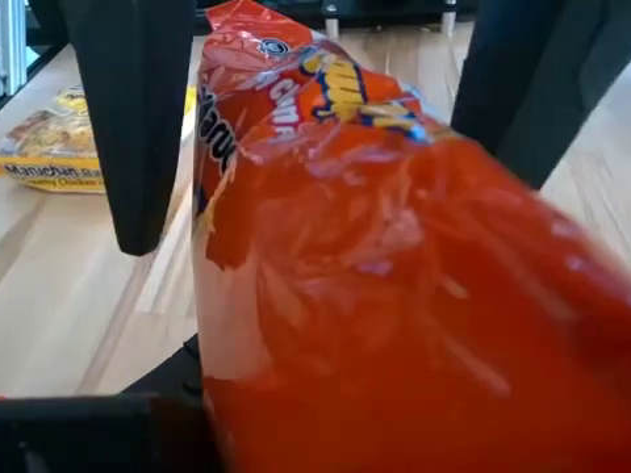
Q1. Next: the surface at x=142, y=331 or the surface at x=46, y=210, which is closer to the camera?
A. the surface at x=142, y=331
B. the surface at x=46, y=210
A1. A

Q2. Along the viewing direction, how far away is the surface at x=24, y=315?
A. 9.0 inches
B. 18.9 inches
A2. A

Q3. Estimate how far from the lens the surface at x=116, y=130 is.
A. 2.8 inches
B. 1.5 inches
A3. A

